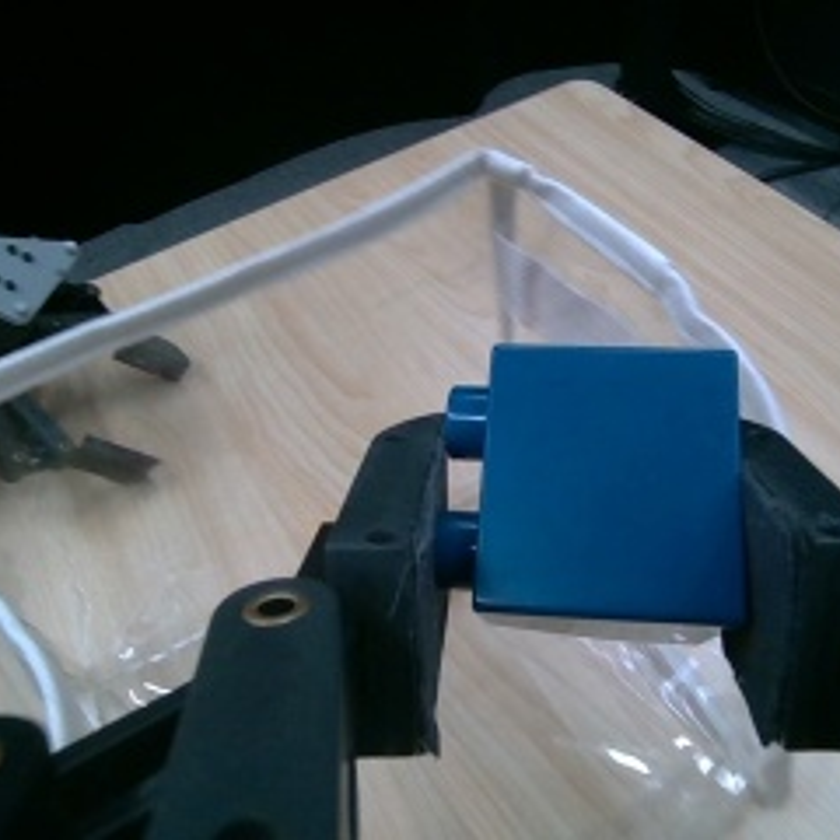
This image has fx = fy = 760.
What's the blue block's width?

The blue block measures 0.030 m across.

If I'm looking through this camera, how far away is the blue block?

From where the picture was taken, the blue block is about 0.090 m away.

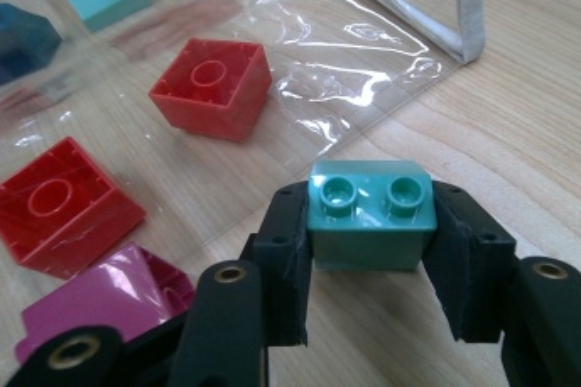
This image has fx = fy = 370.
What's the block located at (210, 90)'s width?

The block located at (210, 90) measures 0.037 m across.

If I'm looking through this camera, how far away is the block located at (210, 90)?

From where the picture was taken, the block located at (210, 90) is about 0.128 m away.

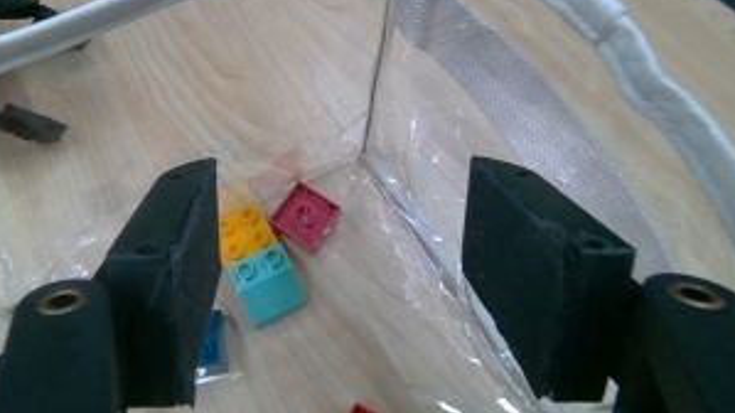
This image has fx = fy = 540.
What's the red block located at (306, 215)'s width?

The red block located at (306, 215) measures 0.033 m across.

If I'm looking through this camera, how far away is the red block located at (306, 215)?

From where the picture was taken, the red block located at (306, 215) is about 0.320 m away.

